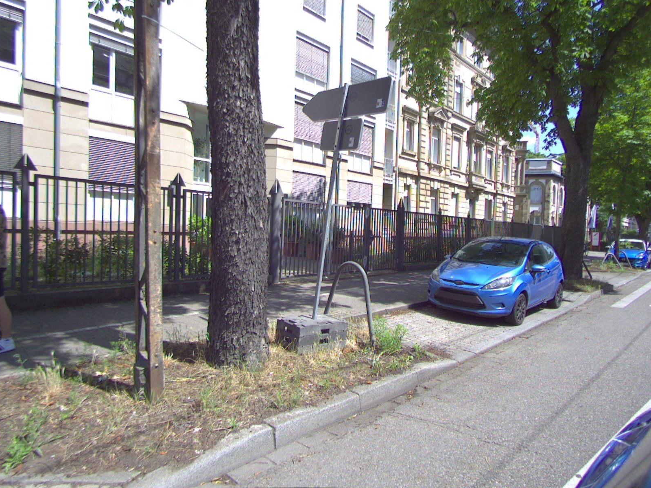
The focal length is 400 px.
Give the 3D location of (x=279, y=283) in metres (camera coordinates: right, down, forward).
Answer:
(-1.08, 0.89, 9.40)

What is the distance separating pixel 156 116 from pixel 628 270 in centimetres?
2105

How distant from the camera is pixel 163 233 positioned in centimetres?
299

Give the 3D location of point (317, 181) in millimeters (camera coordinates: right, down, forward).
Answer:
(-387, -2825, 18816)

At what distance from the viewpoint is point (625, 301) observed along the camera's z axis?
10.0 m

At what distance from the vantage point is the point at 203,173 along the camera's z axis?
16.5m

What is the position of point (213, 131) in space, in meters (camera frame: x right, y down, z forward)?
(-1.03, -0.99, 3.64)

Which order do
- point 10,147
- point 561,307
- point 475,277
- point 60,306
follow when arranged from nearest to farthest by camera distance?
point 60,306 → point 475,277 → point 561,307 → point 10,147

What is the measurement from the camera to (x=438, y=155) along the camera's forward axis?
2716cm

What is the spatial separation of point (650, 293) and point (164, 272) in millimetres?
13437

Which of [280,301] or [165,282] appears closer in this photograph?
[165,282]

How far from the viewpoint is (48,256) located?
650 centimetres

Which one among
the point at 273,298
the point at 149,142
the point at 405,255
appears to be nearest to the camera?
the point at 149,142

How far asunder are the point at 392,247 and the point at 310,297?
5.95 meters

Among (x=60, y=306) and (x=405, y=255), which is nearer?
(x=60, y=306)

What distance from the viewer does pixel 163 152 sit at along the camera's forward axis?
2.94 meters

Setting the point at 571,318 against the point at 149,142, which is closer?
the point at 149,142

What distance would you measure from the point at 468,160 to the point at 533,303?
80.7 ft

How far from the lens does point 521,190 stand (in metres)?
37.4

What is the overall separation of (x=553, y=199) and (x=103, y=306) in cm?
4923

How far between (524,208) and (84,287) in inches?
1894

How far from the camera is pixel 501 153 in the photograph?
3441cm

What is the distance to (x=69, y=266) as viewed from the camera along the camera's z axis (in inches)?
376
